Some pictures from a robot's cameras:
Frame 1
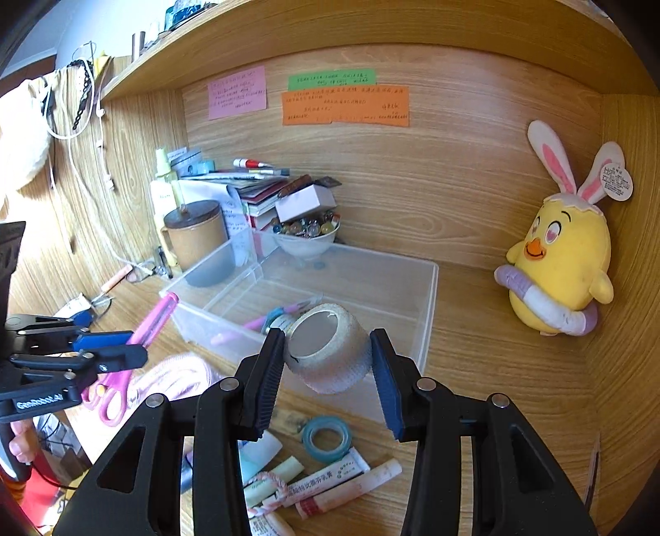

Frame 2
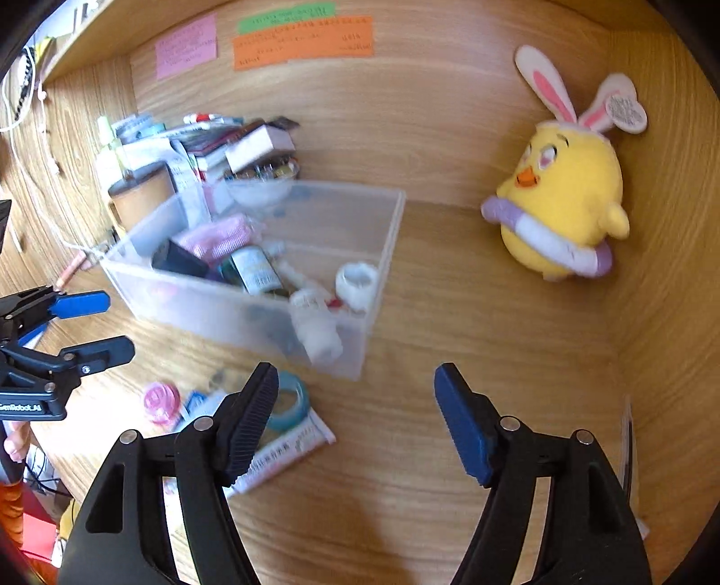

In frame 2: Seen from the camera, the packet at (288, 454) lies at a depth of 15 cm.
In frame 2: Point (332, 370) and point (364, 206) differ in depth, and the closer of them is point (332, 370).
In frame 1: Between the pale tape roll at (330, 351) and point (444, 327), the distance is 23 cm.
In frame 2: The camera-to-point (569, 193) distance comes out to 18 cm.
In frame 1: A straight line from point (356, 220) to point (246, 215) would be 18 cm long.
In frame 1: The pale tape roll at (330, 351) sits 10 cm from the camera.
